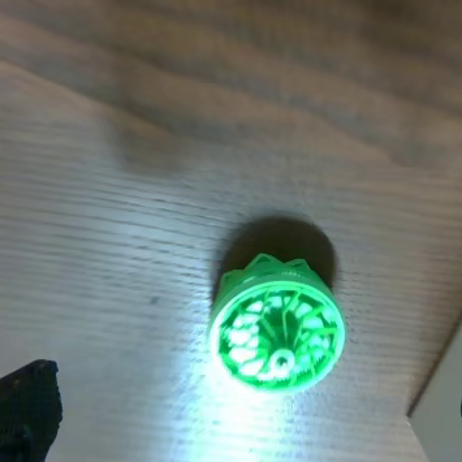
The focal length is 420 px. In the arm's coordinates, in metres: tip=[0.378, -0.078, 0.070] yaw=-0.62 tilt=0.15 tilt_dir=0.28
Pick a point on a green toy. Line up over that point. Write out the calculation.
Green toy: pixel (276, 329)
Where the gripper would land: (237, 271)
Gap right in the image ≈ 0.014 m
Gap up in the image ≈ -0.017 m
Image right, in the arm's axes = (cos(yaw), sin(yaw)) = (cos(-0.62), sin(-0.62)) = (0.814, -0.581)
Image up, in the arm's axes = (-sin(yaw), cos(yaw)) = (0.581, 0.814)
Move = gap right · image right + gap up · image up = 0.014 · (0.814, -0.581) + (-0.017) · (0.581, 0.814) = (0.002, -0.022) m
New position = tip + move = (0.378, -0.078) + (0.002, -0.022) = (0.380, -0.100) m
Distance to move = √(0.002² + (-0.022)²) = 0.022 m
Lined up before moving (within 0.02 m)? 0.022 ≥ 0.02, so no
